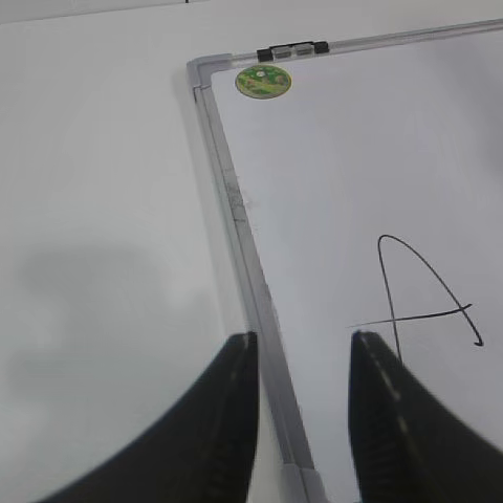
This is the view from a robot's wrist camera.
Fingertips: closer than 10 inches to the round green sticker?
Nope.
Camera view: the curved black marker stroke at column 393, row 320 left or right of the gripper?
right
How far must you still advance to be level with the curved black marker stroke at column 393, row 320, in inches? Digits only.
8.1
